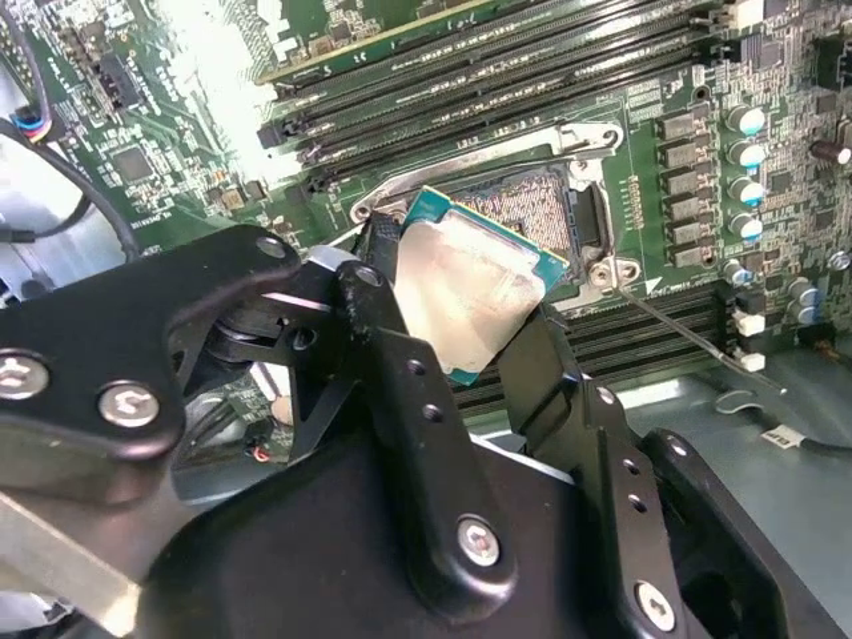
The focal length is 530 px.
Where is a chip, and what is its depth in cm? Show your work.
Position in the image: (131, 163)
Opposite edges: (124, 149), (139, 178)
Apparent span = sqrt((139 - 124)^2 + (178 - 149)^2) = 33 px
True span ≈ 1.1 cm
Distance from the camera = focal length * true span / apparent span = 530 * 1.1 / 33 = 17.7 cm
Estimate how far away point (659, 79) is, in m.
0.176
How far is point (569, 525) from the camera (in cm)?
8.1
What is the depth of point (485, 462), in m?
0.084
